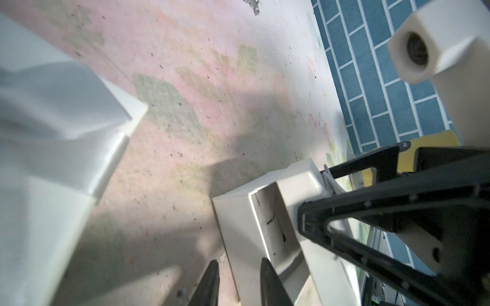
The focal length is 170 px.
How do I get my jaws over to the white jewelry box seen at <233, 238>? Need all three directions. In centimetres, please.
0.4 to the left, then 0.0 up, then 1.4 forward
